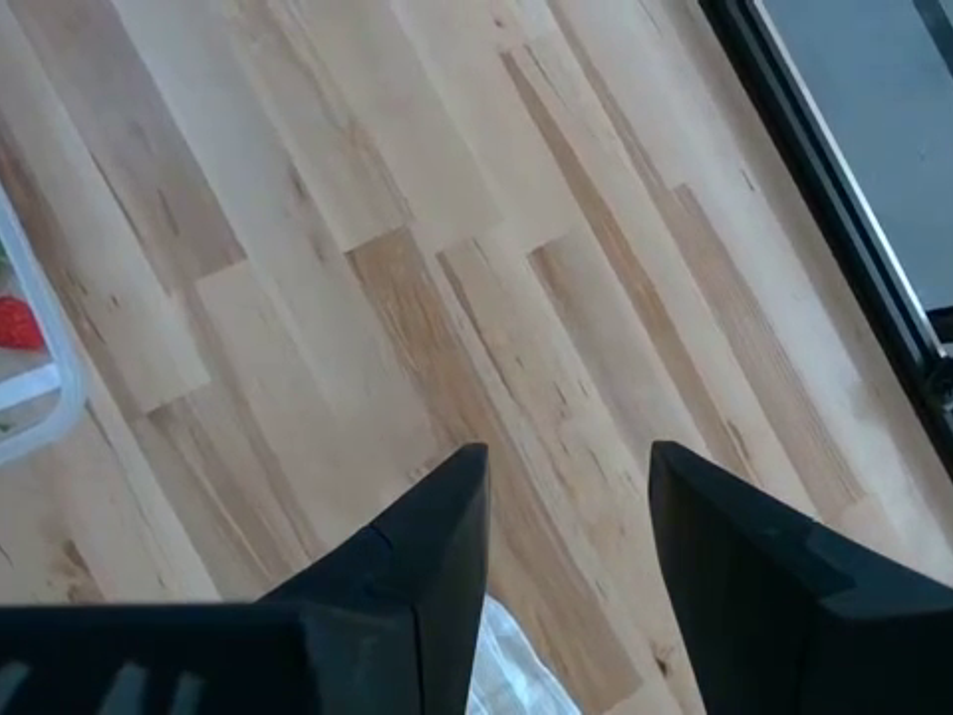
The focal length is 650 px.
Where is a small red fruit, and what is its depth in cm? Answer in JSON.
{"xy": [8, 328], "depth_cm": 29.2}
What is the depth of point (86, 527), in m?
0.307
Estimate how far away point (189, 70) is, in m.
0.340
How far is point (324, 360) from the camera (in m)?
0.340
